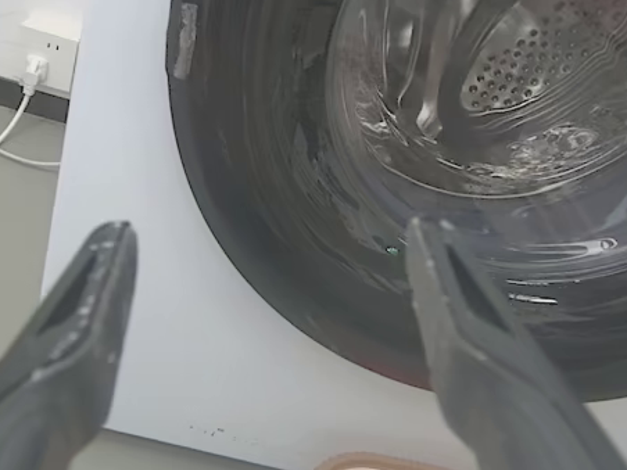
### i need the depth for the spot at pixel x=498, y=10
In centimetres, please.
46.1 centimetres.

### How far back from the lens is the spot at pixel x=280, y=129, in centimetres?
I'd estimate 45.9 centimetres.

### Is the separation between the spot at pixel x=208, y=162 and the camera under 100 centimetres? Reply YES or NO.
YES

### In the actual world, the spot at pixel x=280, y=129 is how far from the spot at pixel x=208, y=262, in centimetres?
I get 14.2 centimetres.

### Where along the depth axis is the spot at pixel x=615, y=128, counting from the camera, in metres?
It's 0.514 metres away.

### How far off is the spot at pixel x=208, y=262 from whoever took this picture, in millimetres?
Roughly 546 millimetres from the viewpoint.

